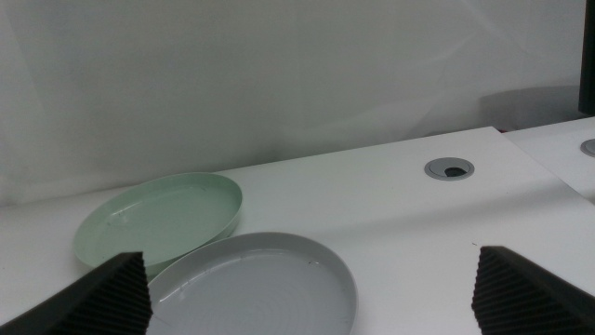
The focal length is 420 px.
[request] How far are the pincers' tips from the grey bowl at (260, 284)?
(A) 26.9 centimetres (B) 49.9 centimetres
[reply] A
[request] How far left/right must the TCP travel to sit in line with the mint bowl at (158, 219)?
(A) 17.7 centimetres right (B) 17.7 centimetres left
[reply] B
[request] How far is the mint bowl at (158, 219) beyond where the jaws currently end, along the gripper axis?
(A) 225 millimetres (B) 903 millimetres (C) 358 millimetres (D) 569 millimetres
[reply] C
